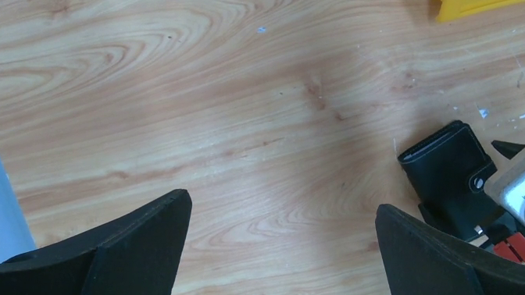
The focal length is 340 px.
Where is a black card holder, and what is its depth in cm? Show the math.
Pixel: (448, 166)
Edges: (419, 207), (492, 161)
Size in pixels = √((492 - 419)² + (207 - 161)²) = 86 px
Physical size ≈ 7.7 cm
Depth = focal length × physical size / size in pixels = 340 × 7.7 / 86 = 30.4 cm
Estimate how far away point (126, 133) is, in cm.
33.2
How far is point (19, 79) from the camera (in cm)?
32.2
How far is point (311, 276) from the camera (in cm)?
36.0
